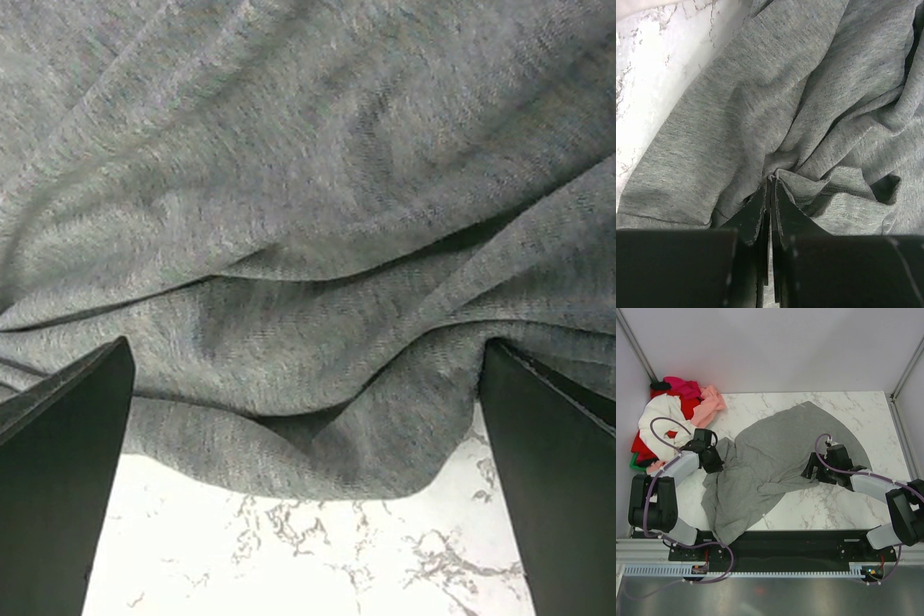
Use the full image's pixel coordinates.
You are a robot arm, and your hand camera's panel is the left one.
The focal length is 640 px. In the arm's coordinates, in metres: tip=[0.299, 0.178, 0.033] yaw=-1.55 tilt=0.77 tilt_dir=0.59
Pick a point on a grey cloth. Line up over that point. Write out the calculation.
Grey cloth: at (317, 203)
Where the gripper would land: (322, 346)
Gap right in the image ≈ 0.000 m
Gap up in the image ≈ 0.035 m
Image right, in the arm's axes = (cos(yaw), sin(yaw)) = (cos(-1.55), sin(-1.55)) = (0.021, -1.000)
Image up, in the arm's axes = (-sin(yaw), cos(yaw)) = (1.000, 0.021)
Move = gap right · image right + gap up · image up = 0.000 · (0.021, -1.000) + 0.035 · (1.000, 0.021) = (0.035, 0.001) m
Target = tip + move = (0.299, 0.178) + (0.035, 0.001) = (0.334, 0.179) m
Distance to move = √(0.035² + 0.001²) = 0.035 m
Lined up before moving (within 0.02 m)? 0.035 ≥ 0.02, so no
